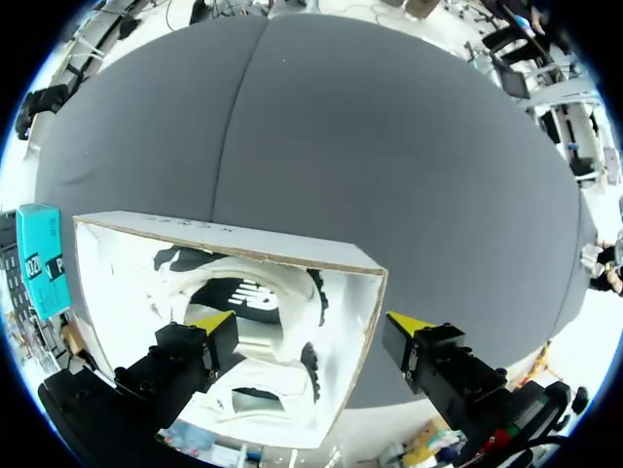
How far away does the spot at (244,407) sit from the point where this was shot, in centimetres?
Looks like 17.7 centimetres.

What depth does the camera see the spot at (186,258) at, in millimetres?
The depth is 166 millimetres.

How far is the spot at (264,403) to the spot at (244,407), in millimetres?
Roughly 25 millimetres in a straight line.

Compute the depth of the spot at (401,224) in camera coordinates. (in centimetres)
The spot at (401,224) sits about 23.6 centimetres away.

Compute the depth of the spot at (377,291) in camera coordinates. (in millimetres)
Roughly 141 millimetres from the viewpoint.

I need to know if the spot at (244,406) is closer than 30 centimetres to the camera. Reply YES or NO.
YES

